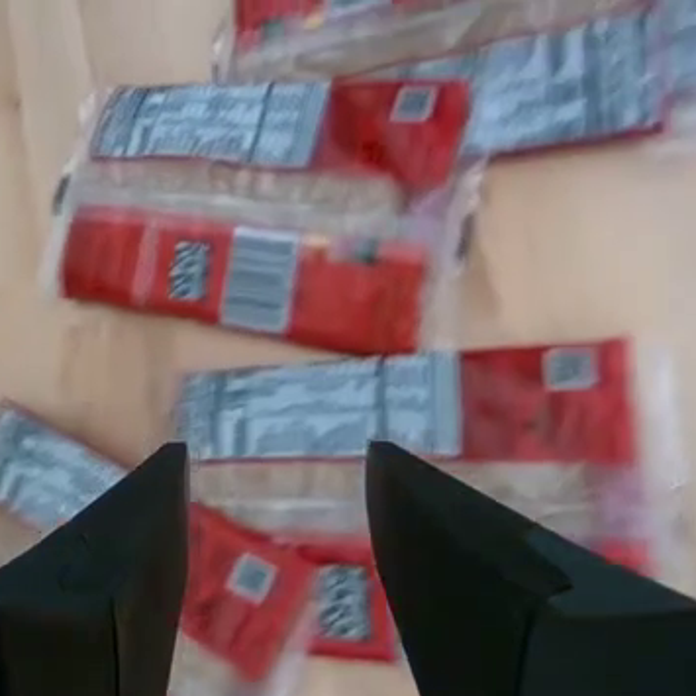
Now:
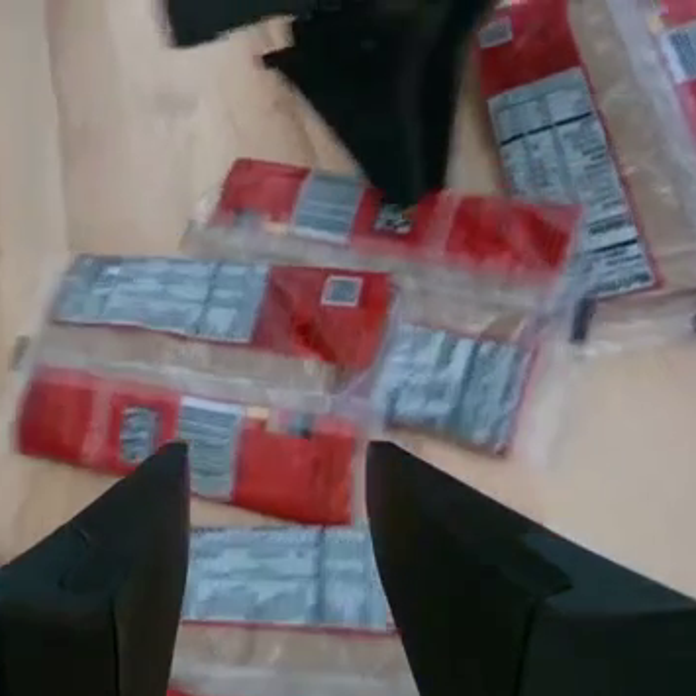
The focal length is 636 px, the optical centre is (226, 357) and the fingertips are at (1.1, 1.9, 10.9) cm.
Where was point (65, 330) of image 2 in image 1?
[107, 166]
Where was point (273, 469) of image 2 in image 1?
[333, 300]
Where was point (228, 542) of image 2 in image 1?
[284, 378]
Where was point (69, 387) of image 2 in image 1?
[114, 227]
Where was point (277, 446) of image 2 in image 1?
[338, 274]
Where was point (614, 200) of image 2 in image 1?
out of view
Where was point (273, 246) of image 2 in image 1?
[315, 40]
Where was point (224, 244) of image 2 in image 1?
[261, 58]
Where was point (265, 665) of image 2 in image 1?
[324, 496]
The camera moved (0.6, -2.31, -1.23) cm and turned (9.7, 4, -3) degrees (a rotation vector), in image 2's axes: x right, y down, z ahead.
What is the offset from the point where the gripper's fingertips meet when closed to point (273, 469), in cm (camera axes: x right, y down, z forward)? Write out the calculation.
Match in image 1: (333, 300)
Lens distortion: small
Without the rotation = (333, 300) rotated by (-9.7, -4, 3) degrees = (288, 412)
Shift in y = 412 - 469 = -57 px
Pixels from centre = 412 - 357 = 55 px
Depth = (focal length * move down - pixels from centre * move ahead) / shift = (636 * (-2.31) - 55 * (-1.23)) / (-57) = (-1469.16 - (-67.65)) / (-57) = -1401.51 / (-57) = 24.6 cm
Right of the camera = (x - centre x) * depth / focal length = (273 - 226) * 24.6 / 636 = 1.8 cm
Down from the camera = (y - centre y) * depth / focal length = (469 - 357) * 24.6 / 636 = 4.3 cm
From the fingertips = (right, down, depth) - fingertips = (1.8, 4.3, 24.6) - (1.1, 1.9, 10.9) = (0.7, 2.4, 13.7) cm
Would closing now pinch that exact spot? no
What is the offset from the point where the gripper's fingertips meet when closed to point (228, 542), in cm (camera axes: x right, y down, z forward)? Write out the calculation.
Match in image 1: (284, 378)
Lens distortion: small
Without the rotation = (284, 378) rotated by (-9.7, -4, 3) degrees = (236, 489)
Shift in y = 489 - 542 = -53 px
Pixels from centre = 489 - 357 = 132 px
Depth = (focal length * move down - pixels from centre * move ahead) / shift = (636 * (-2.31) - 132 * (-1.23)) / (-53) = (-1469.16 - (-162.36)) / (-53) = -1306.8 / (-53) = 24.7 cm
Right of the camera = (x - centre x) * depth / focal length = (228 - 226) * 24.7 / 636 = 0.1 cm
Down from the camera = (y - centre y) * depth / focal length = (542 - 357) * 24.7 / 636 = 7.2 cm
From the fingertips = (right, down, depth) - fingertips = (0.1, 7.2, 24.7) - (1.1, 1.9, 10.9) = (-1.0, 5.3, 13.8) cm
Would closing now pinch that exact spot? no
